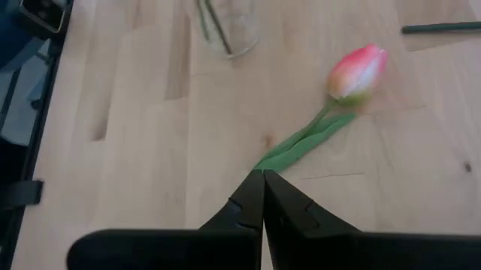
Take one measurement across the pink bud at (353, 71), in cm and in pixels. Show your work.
Physical size ~ 2.9 cm
Edges: (339, 62), (375, 85)
Size in pixels = sqrt((375 - 339)**2 + (85 - 62)**2) = 43 px
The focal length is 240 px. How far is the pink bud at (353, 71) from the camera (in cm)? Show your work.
Distance from the camera = focal length * physical size / size in pixels = 240 * 2.9 / 43 = 16.2 cm
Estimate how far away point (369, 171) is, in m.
0.165
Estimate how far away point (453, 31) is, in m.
0.176
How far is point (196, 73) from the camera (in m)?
0.234
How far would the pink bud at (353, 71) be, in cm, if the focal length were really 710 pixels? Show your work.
Distance from the camera = focal length * physical size / size in pixels = 710 * 2.9 / 43 = 47.9 cm
